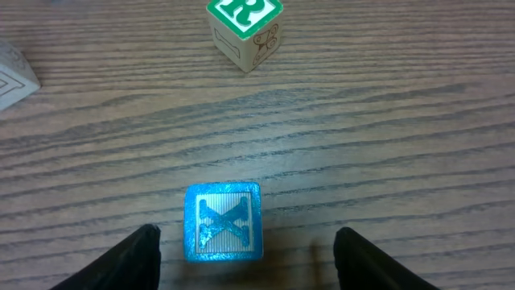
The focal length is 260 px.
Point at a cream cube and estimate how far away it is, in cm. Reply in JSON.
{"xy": [245, 20], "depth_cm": 12.9}
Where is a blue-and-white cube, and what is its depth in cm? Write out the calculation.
Pixel: (222, 205)
Edge pixels: (221, 183), (224, 260)
Span in pixels = √((224 - 221)² + (260 - 183)²) = 77 px
Real span ≈ 2.9 cm
Distance = focal length × real span / span in pixels = 260 × 2.9 / 77 = 9.8 cm
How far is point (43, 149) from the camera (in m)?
0.142
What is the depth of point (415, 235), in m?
0.128
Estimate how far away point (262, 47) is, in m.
0.144
